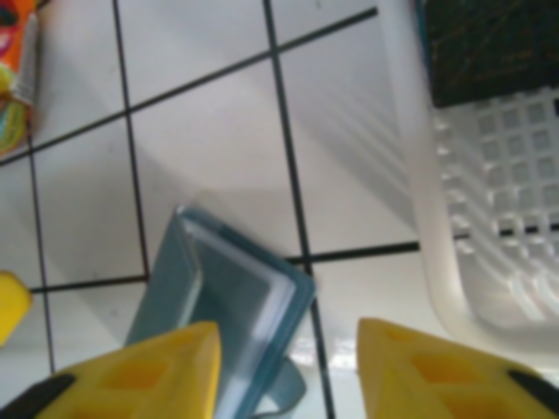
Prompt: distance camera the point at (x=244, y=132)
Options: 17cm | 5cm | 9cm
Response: 17cm

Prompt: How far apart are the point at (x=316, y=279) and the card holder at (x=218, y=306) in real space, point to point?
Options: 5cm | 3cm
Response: 5cm

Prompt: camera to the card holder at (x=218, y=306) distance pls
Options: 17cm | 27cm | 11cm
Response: 17cm

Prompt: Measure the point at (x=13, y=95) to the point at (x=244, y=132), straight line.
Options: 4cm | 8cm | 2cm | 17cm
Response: 17cm

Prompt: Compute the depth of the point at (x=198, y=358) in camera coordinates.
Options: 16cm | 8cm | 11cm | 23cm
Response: 8cm

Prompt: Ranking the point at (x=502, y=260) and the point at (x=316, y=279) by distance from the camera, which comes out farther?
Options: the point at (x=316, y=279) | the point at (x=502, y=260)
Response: the point at (x=316, y=279)

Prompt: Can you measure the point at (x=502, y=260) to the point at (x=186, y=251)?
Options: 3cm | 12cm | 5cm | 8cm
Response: 12cm

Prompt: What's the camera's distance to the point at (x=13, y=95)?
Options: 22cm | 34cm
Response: 22cm

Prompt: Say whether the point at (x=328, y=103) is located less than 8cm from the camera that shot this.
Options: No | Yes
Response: No

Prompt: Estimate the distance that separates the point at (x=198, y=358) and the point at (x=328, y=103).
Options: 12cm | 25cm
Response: 12cm

